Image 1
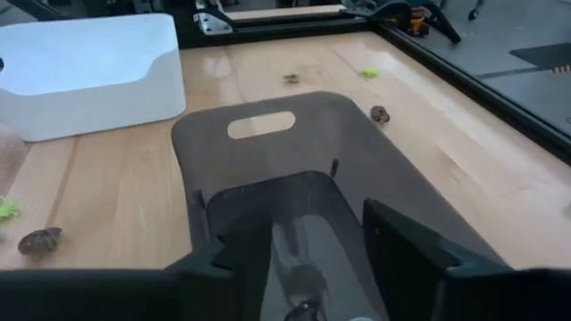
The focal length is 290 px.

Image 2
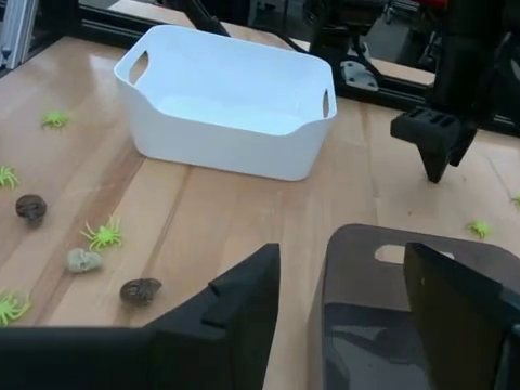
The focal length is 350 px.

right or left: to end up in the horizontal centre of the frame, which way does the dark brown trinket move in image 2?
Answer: right
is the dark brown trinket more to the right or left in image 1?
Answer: left
